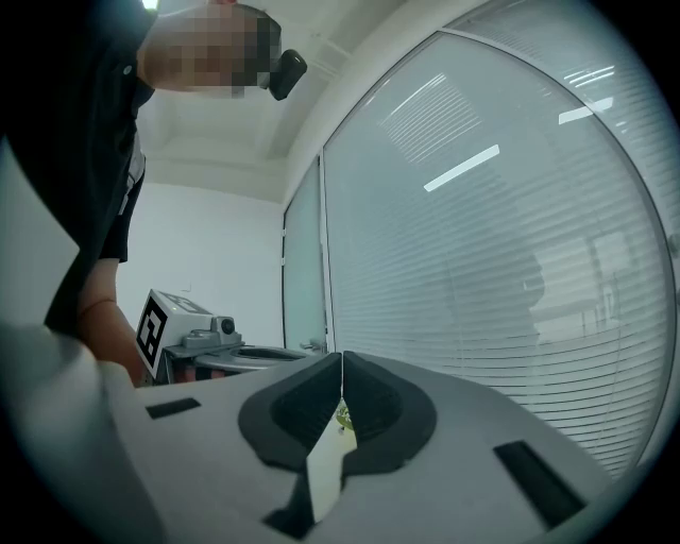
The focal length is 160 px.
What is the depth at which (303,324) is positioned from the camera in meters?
1.06

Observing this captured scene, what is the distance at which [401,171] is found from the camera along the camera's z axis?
19.80 inches

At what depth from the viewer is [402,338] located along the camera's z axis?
18.25 inches

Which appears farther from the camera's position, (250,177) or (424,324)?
(250,177)

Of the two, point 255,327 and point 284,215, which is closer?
point 255,327

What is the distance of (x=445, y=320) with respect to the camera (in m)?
0.37

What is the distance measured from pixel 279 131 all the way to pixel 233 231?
1.59 meters

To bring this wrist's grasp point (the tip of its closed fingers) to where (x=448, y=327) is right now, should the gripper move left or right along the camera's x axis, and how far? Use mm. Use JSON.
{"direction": "right", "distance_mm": 284}

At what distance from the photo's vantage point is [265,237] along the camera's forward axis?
162.1cm

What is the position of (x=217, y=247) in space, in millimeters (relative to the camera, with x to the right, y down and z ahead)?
(-1204, -230, 1321)

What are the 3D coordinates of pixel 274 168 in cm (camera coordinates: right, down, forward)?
(-98.6, -151.0, 203.2)

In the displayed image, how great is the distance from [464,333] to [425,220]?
325 mm

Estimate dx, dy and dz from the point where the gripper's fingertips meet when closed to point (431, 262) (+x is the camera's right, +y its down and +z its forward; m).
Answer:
(0.258, -0.075, 0.305)

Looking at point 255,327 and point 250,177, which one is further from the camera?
point 250,177

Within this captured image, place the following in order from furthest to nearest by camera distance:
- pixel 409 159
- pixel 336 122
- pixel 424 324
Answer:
1. pixel 336 122
2. pixel 409 159
3. pixel 424 324

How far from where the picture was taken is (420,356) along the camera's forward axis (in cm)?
40.8

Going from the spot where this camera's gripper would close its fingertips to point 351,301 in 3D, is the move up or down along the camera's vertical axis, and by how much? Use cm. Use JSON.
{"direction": "down", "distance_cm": 7.7}

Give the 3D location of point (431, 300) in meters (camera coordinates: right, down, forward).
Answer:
(0.248, 0.081, 0.404)

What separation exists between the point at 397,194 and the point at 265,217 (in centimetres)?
161.4

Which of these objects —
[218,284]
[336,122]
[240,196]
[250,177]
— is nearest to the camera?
[336,122]

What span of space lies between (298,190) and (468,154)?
1.45 meters

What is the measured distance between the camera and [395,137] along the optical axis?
0.52m

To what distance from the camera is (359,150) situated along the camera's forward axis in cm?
70.3

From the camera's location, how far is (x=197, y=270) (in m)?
1.18

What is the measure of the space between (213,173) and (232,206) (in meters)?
0.67

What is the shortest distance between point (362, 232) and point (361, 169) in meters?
0.32

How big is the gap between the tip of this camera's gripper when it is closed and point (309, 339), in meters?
0.95
